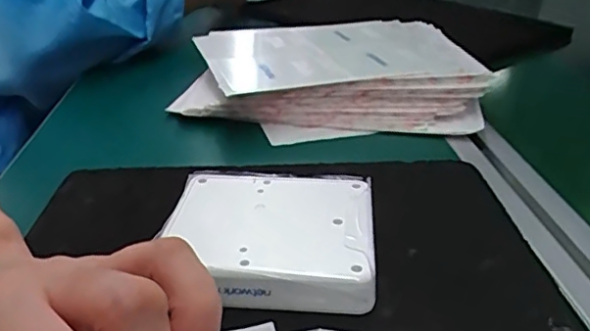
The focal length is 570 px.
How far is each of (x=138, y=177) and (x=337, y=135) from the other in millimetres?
151

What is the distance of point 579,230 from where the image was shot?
0.292 meters

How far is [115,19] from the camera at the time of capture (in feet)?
1.715

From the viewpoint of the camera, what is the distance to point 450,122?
0.422 meters

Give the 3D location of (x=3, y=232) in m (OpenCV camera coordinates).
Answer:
(-0.114, 0.026, 0.224)

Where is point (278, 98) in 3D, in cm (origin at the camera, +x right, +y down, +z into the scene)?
(-1.2, -5.0, 42.3)

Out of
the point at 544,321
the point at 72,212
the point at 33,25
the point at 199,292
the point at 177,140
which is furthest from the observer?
the point at 33,25

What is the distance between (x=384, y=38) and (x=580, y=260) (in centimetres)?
28.7

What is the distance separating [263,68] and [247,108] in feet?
0.131

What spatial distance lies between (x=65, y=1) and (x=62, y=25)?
2.1cm

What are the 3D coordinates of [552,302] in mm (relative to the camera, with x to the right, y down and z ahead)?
(108, 57, 240)

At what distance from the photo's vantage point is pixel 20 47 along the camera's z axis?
51.2 cm

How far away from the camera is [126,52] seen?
0.568 meters

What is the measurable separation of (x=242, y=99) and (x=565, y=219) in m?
0.228

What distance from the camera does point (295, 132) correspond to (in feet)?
1.394

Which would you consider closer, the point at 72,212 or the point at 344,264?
the point at 344,264

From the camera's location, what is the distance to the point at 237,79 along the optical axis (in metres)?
0.460

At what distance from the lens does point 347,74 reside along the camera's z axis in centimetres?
42.1

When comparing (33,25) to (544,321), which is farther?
(33,25)

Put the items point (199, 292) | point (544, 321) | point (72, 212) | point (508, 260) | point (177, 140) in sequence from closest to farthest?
point (199, 292)
point (544, 321)
point (508, 260)
point (72, 212)
point (177, 140)

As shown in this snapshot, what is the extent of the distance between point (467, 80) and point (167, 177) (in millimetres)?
233

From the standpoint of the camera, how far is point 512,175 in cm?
35.3

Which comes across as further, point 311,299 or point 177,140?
point 177,140
